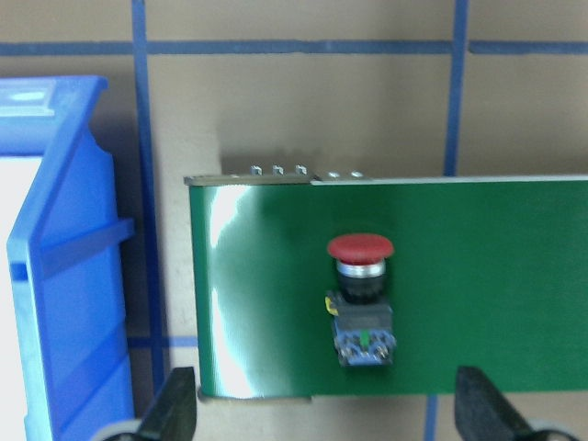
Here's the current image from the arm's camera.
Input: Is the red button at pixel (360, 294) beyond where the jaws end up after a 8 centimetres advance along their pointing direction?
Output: Yes
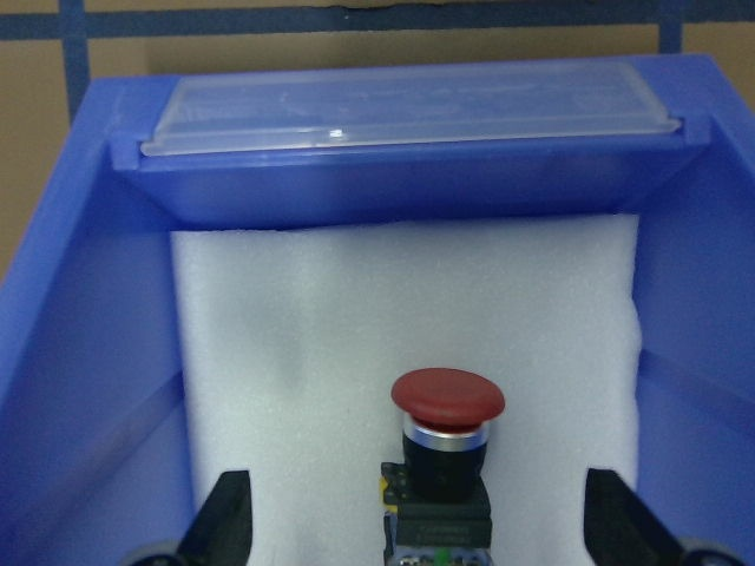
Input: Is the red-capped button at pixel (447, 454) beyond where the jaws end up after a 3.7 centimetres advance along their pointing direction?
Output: No
